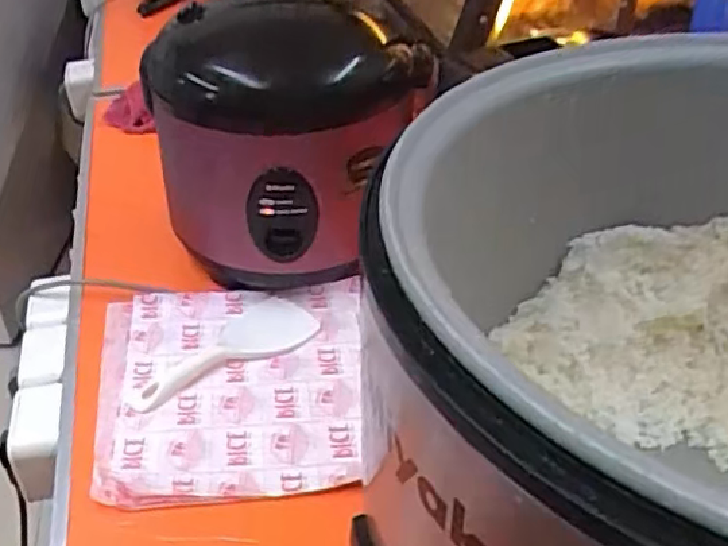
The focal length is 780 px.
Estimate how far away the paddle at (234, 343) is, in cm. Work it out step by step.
Edge pixels: (129, 402), (319, 320)
Actual size ~ 19.4 cm
Size in pixels = sqrt((319 - 129)**2 + (402 - 320)**2) = 207 px
Depth = focal length * actual size / size in pixels = 780 * 19.4 / 207 = 73.1 cm
